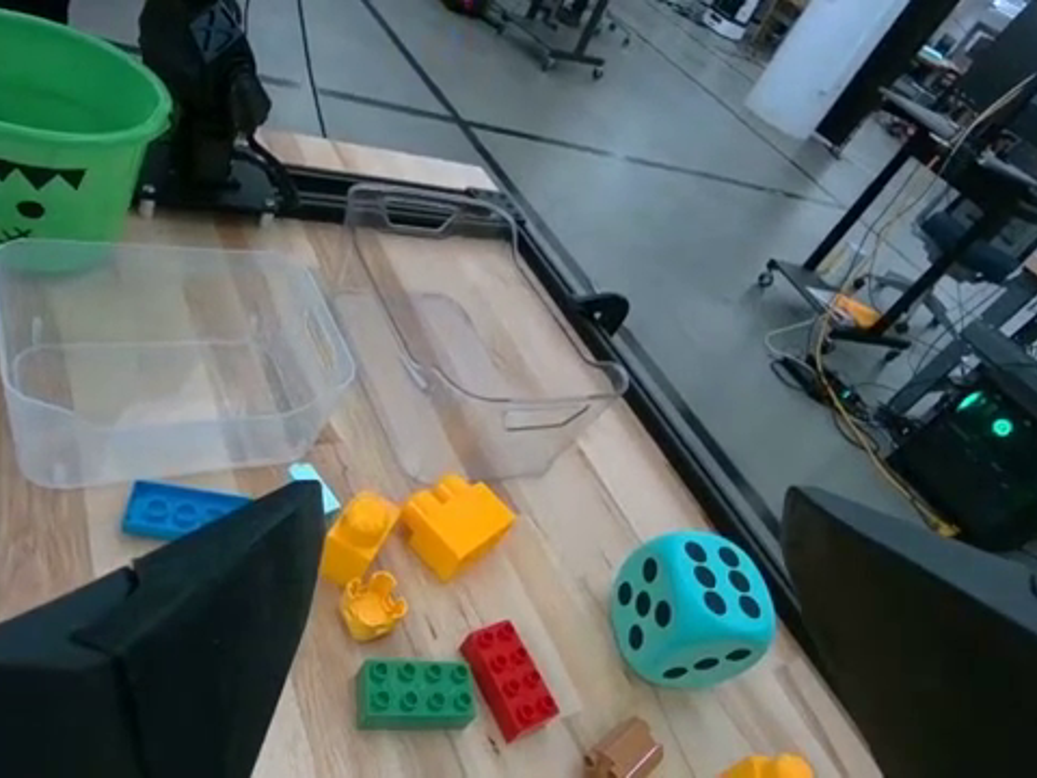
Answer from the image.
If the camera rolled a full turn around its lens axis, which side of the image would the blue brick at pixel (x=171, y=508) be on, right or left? Left
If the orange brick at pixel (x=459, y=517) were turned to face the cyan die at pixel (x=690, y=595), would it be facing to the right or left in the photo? Right
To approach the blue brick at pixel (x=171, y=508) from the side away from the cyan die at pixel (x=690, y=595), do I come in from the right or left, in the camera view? Left
